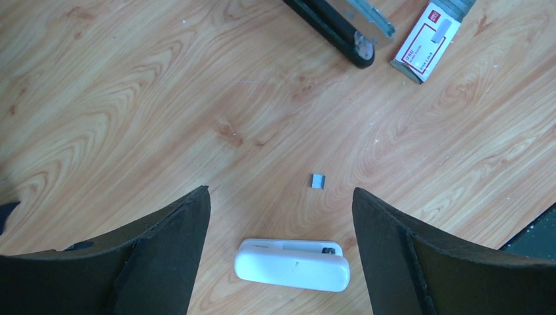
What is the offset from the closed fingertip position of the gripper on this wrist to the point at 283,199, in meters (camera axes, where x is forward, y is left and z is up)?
(0.144, -0.002, -0.023)

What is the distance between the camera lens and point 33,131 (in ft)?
0.903

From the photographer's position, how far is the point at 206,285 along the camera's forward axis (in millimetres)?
296

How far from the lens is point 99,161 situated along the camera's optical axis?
0.281 meters

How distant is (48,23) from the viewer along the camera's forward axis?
0.269 metres

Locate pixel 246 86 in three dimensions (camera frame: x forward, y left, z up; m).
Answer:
(0.283, 0.036, 0.073)

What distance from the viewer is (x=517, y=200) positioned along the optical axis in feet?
1.002

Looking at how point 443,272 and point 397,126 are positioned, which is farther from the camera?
point 397,126

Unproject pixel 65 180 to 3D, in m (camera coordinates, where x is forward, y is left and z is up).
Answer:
(0.281, 0.217, -0.020)

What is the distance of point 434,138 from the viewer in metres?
0.296

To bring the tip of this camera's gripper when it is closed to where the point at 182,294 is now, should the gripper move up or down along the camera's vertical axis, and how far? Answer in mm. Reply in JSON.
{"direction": "down", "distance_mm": 34}

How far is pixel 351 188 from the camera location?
0.971 feet

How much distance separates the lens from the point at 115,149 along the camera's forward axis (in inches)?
11.06

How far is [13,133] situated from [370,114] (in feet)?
1.162

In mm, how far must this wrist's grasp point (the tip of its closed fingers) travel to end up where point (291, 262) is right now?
125

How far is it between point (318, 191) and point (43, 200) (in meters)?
0.278

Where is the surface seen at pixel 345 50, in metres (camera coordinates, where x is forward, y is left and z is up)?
(0.270, -0.059, 0.105)

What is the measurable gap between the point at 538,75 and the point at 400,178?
181 millimetres

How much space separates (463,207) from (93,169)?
388 millimetres

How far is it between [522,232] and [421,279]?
0.327 metres

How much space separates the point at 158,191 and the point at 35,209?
0.404ft

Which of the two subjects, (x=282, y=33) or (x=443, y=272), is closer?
(x=443, y=272)

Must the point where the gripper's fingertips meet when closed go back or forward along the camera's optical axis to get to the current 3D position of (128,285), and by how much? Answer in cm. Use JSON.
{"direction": "back", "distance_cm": 8.0}

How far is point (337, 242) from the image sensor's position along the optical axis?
0.300 metres

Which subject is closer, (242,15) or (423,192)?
(242,15)
